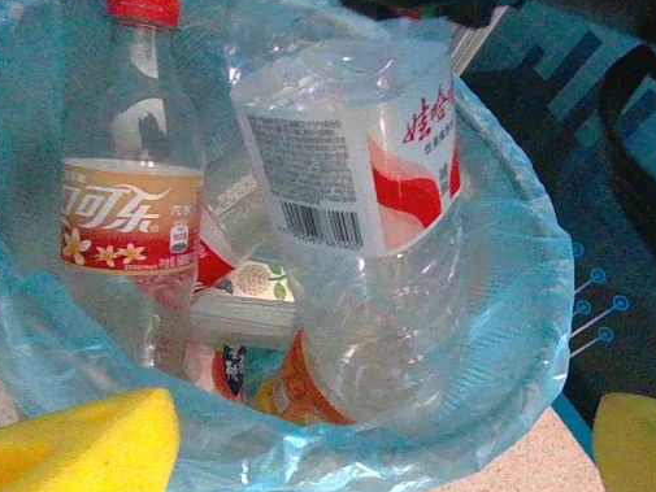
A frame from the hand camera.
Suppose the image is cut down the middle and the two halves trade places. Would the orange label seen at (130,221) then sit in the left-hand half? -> no
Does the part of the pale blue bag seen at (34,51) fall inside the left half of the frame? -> yes
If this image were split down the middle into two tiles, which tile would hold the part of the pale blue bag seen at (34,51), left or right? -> left
